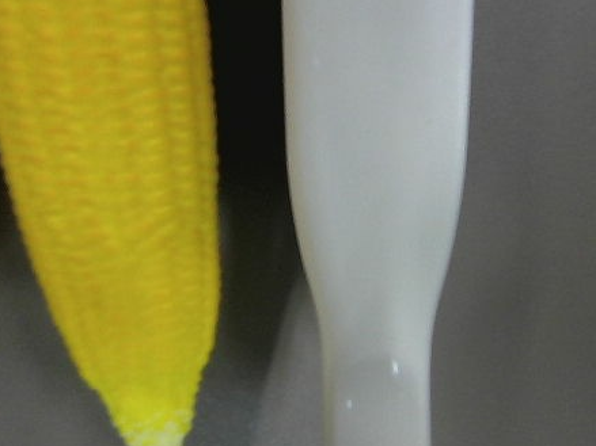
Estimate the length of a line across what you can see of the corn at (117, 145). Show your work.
Physical size ≈ 4.5 cm
Opposite edges: (2, 159), (214, 134)
Size in the image = sqrt((214 - 2)^2 + (159 - 134)^2) = 213 px
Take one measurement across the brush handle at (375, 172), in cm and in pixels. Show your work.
Physical size ≈ 3.2 cm
Opposite edges: (289, 172), (462, 172)
Size in the image = 462 - 289 = 173 px
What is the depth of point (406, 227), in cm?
11.3
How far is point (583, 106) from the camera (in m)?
0.198
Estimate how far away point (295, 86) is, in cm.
11.2
